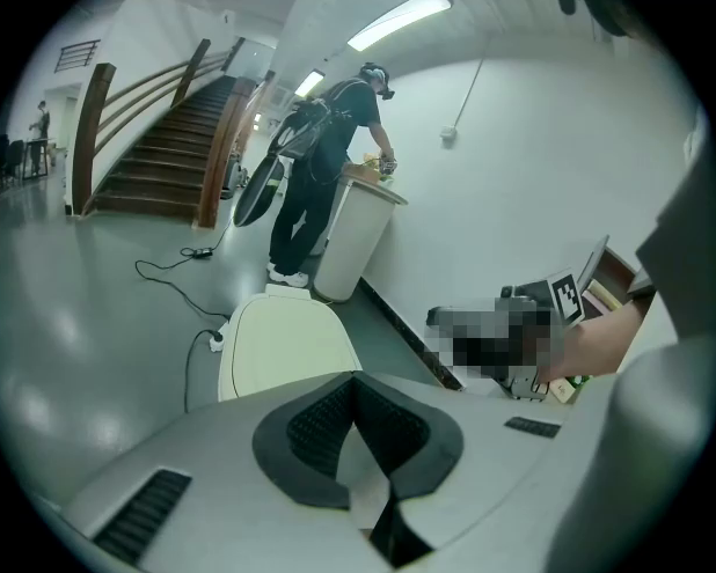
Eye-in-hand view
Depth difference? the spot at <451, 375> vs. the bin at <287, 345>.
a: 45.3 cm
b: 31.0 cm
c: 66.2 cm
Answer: c
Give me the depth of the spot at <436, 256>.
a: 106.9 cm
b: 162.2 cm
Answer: a
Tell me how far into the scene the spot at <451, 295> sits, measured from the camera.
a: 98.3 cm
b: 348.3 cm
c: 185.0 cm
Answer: a
